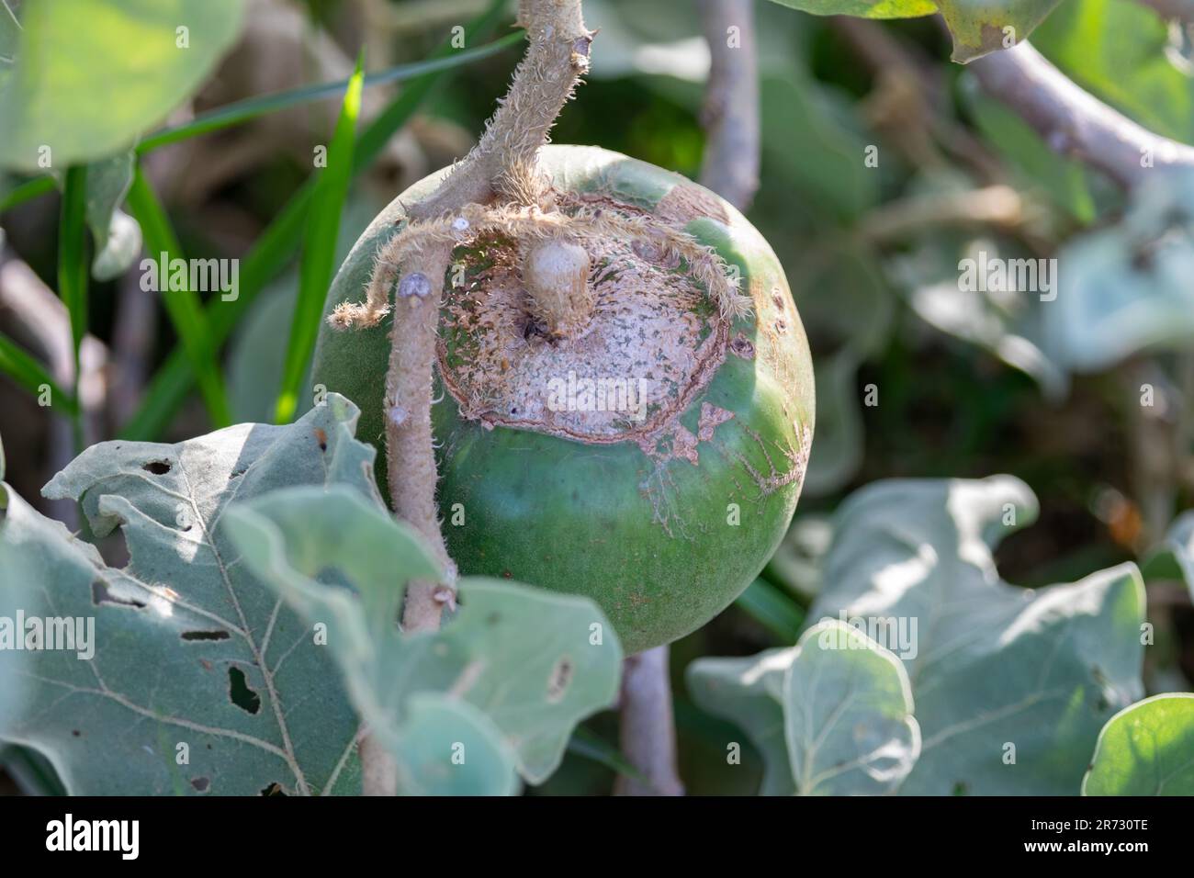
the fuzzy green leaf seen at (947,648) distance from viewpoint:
31.8cm
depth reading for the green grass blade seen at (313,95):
31.4cm
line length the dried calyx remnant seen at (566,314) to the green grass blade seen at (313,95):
9.8cm
